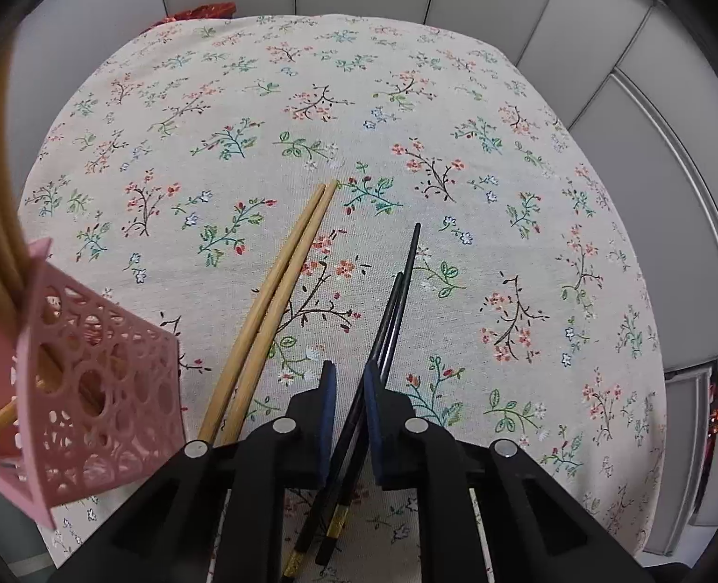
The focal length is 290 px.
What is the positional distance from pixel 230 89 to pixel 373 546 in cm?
34.8

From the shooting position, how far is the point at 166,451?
0.307 feet

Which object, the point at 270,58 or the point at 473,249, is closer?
the point at 473,249

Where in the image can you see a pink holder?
[99,393]

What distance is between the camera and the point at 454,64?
0.244m

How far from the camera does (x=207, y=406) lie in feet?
0.395

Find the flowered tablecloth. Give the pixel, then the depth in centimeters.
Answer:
(403, 132), 19.1 centimeters

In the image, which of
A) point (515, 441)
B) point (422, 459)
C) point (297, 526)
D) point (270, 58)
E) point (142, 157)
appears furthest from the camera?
point (270, 58)

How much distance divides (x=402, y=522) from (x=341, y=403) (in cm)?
7.3

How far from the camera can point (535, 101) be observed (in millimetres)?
246

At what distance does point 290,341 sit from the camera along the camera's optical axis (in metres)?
0.137

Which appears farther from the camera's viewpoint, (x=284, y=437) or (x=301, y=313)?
(x=301, y=313)

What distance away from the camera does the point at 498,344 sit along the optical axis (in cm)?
14.6

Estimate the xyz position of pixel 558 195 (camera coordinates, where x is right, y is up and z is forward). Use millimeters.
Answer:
(173, 84, 194)

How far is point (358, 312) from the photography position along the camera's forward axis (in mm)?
145

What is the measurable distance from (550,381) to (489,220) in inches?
4.36

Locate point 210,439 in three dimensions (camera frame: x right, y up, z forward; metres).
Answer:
(-0.071, -0.071, 0.112)

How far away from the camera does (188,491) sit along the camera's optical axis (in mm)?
48

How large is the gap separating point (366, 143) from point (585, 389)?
0.746 feet
